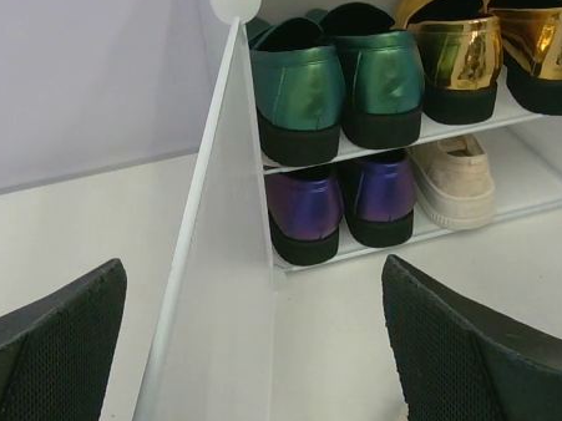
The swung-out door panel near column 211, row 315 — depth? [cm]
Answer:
The camera is 20.6 cm from the swung-out door panel near column 211, row 315.
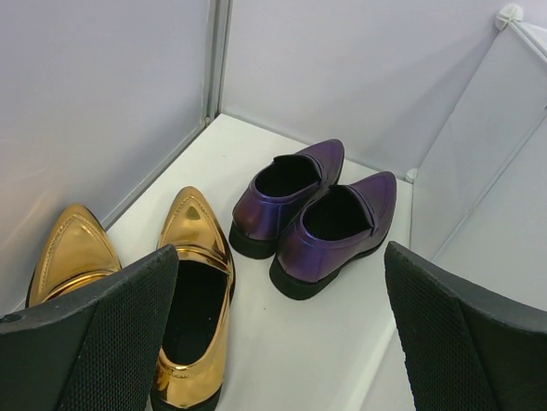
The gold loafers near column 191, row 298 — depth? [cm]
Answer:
The camera is 36.6 cm from the gold loafers near column 191, row 298.
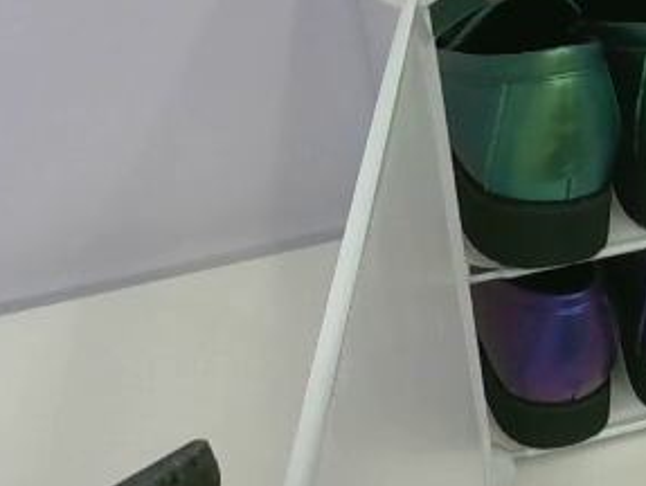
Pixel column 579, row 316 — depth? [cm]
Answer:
The camera is 47.4 cm from pixel column 579, row 316.
